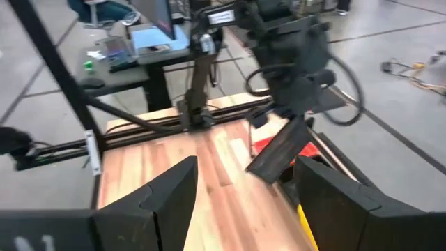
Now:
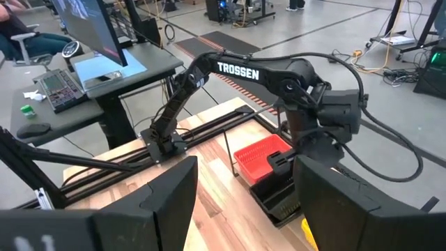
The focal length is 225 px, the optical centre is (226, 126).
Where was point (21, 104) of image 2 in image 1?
[84, 60]
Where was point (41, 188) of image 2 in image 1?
[91, 130]
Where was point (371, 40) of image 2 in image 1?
[439, 53]
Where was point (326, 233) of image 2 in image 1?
on the gripper
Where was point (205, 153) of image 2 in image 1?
[229, 132]
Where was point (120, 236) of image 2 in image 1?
on the gripper
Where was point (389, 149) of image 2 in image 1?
[426, 174]
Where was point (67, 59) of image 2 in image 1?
[127, 27]
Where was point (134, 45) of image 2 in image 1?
[185, 22]
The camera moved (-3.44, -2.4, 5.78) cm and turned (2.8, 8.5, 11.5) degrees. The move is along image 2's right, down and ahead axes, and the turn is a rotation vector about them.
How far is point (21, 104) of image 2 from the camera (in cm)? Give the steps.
Same point in image 1: (84, 60)
Lens distortion: small
Without the rotation = (84, 60) rotated by (-2.8, -8.5, -11.5) degrees = (23, 101)
Shift in y = 101 - 104 = -3 px, too small to triangulate
Depth by eye ≈ 112.1 cm
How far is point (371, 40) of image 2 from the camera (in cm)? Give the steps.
Same point in image 1: (439, 53)
Lens distortion: small
Without the rotation = (439, 53) rotated by (-2.8, -8.5, -11.5) degrees = (366, 40)
Shift in x = 366 - 371 = -5 px, too small to triangulate
Depth by eye ≈ 356.4 cm
